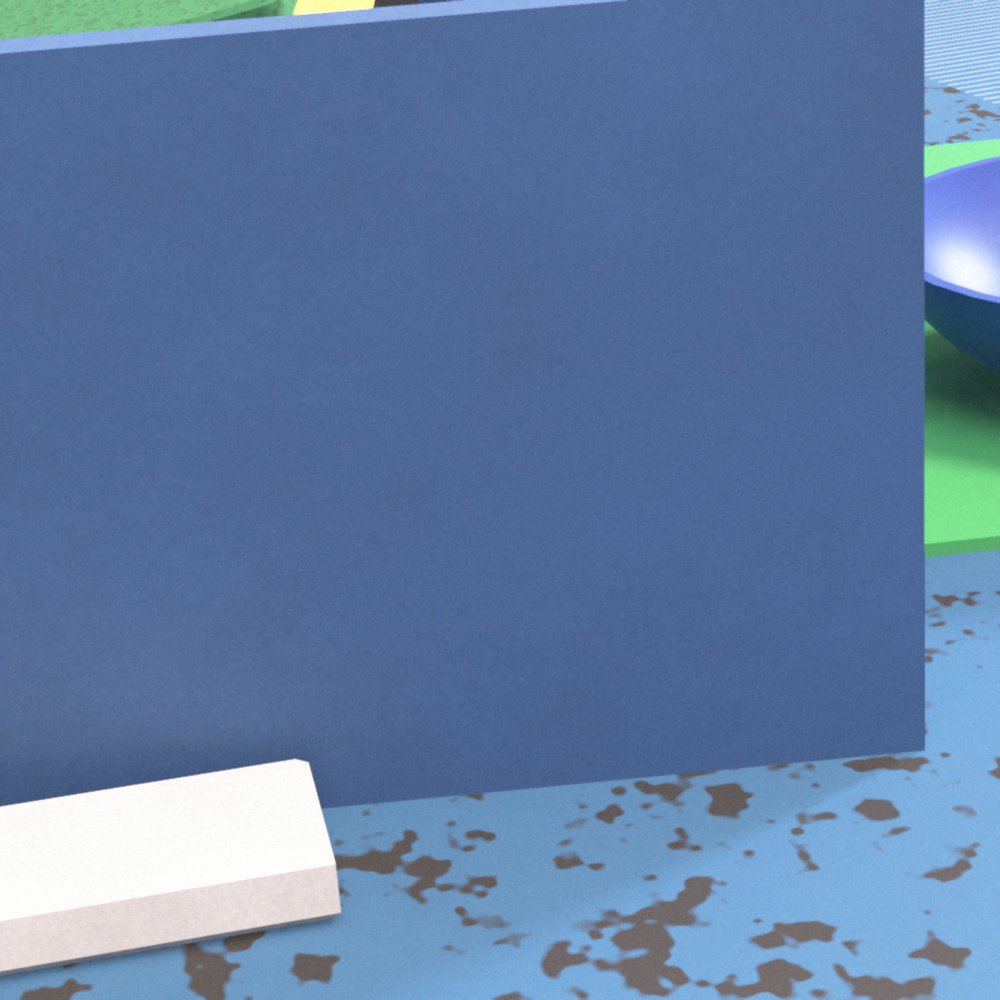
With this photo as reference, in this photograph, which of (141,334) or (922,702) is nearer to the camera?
(141,334)

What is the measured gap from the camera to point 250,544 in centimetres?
34.5

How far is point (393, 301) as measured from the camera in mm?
332

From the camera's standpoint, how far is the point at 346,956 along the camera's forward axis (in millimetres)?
325

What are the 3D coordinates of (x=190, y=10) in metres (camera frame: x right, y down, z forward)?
(-0.049, -0.078, 0.375)

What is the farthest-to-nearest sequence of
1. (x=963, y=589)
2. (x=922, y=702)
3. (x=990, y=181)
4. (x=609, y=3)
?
(x=990, y=181), (x=963, y=589), (x=922, y=702), (x=609, y=3)

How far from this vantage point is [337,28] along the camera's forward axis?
0.317m

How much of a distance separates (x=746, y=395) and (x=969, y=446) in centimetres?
14.2

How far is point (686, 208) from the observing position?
1.082 feet

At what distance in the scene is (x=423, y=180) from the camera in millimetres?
326

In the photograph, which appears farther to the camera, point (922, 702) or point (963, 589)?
point (963, 589)

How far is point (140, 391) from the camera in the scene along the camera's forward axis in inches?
13.18

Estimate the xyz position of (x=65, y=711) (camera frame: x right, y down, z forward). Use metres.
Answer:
(-0.065, 0.032, 0.354)

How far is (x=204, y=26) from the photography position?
32.2 cm

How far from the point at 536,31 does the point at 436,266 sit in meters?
0.036

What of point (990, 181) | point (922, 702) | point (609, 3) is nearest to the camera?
point (609, 3)

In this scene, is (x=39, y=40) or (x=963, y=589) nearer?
(x=39, y=40)

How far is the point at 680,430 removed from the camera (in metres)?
0.343

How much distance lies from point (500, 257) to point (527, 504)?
3.8 cm

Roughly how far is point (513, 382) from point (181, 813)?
3.10 inches

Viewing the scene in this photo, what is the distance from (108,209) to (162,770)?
0.088m

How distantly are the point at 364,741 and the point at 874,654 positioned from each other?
3.11 inches

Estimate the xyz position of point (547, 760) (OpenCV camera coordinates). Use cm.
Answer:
(0.7, 4.0, 36.2)
